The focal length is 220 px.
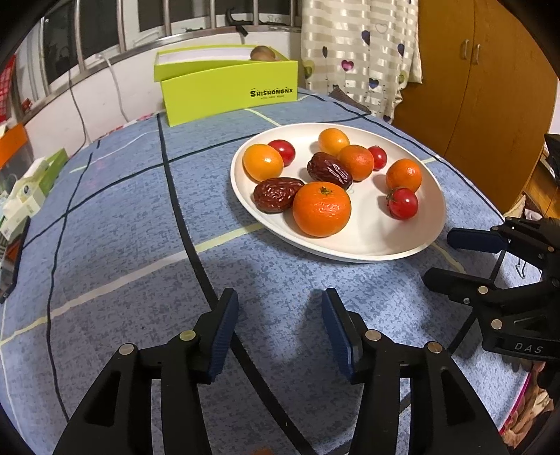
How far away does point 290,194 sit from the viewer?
0.511ft

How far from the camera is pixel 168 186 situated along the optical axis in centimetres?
19.9

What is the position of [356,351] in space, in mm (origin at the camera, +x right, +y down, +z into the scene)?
(28, 41, 67)

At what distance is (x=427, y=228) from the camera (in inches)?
5.52

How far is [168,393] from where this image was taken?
4.5cm

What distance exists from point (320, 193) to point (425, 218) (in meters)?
0.10

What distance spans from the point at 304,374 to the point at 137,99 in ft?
2.40

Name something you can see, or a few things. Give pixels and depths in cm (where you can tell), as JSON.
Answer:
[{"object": "lime-green open box", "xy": [228, 88], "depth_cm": 31.9}, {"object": "date", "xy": [277, 194], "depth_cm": 15.3}, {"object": "white plate", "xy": [371, 242], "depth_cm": 14.8}, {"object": "wooden cabinet", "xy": [490, 88]}]

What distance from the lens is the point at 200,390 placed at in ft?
0.29

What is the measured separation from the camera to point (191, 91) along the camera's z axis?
0.962ft

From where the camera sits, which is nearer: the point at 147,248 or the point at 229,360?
the point at 229,360

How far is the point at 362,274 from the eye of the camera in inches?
5.30

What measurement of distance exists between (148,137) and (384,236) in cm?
38.0

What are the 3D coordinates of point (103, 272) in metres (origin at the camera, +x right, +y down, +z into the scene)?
(-0.143, 0.028, 0.131)

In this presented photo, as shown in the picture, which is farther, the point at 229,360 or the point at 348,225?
the point at 348,225

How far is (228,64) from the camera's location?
0.930 feet

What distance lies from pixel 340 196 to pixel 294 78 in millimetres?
374

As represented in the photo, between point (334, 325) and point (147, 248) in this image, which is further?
point (147, 248)
